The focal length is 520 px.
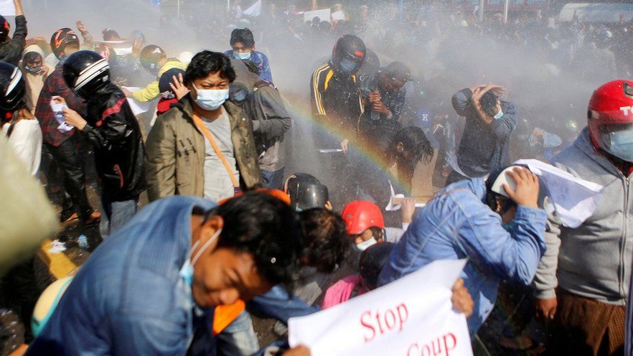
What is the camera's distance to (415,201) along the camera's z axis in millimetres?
5027

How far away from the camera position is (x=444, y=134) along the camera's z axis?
9298 mm

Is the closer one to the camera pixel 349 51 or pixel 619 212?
pixel 619 212

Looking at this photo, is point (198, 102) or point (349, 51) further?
point (349, 51)

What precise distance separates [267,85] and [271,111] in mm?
336

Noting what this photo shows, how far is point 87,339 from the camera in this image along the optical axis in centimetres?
147

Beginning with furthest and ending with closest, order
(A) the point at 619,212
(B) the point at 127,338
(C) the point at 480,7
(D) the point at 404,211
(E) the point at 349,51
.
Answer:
(C) the point at 480,7 > (E) the point at 349,51 > (D) the point at 404,211 > (A) the point at 619,212 > (B) the point at 127,338

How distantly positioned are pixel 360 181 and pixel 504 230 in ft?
13.4

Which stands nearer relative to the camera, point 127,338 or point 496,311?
point 127,338

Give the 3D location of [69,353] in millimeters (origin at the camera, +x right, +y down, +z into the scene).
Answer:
(-724, 515, 1508)

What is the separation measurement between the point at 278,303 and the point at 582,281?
5.60 feet

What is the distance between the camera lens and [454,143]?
299 inches

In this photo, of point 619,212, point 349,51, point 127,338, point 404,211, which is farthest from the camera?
point 349,51

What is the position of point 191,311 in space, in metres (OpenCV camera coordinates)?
(-0.38, 0.41, 1.58)

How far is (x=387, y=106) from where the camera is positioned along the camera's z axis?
6.64m

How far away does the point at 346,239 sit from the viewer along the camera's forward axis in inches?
99.3

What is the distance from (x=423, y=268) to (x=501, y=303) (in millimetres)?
1821

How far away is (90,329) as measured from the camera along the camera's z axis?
4.81 feet

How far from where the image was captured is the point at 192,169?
353cm

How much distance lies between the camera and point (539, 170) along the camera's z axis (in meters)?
2.66

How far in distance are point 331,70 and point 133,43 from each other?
25.7ft

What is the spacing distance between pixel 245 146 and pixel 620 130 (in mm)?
2362

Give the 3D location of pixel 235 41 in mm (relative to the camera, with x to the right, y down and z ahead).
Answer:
(-1114, -1868, 7098)
